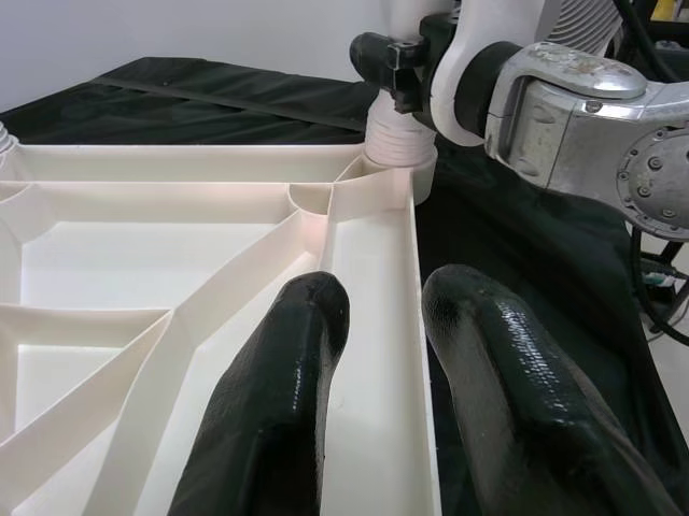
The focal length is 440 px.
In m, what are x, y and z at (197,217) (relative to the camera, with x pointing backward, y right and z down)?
(-0.272, -0.094, -0.024)

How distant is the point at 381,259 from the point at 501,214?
4.11 inches

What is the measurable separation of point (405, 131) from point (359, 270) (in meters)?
0.09

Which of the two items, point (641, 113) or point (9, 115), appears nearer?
point (641, 113)

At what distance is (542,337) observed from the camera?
6.7cm

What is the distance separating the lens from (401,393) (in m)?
0.17

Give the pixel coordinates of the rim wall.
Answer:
[418, 323]

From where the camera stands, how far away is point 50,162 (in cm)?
29.0

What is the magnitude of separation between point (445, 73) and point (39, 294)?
0.24m

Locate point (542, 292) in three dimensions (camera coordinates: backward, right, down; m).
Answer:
(-0.246, 0.114, 0.022)

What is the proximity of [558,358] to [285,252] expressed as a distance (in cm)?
19.2

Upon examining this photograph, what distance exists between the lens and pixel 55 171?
0.29 meters

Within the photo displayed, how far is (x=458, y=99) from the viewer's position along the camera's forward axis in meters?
0.20

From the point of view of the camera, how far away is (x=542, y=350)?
6.3 cm

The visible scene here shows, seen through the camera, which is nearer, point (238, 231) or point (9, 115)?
point (238, 231)

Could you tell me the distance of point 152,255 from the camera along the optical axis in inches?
9.84

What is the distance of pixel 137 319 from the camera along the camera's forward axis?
190 mm

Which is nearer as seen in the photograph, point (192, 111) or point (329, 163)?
point (329, 163)
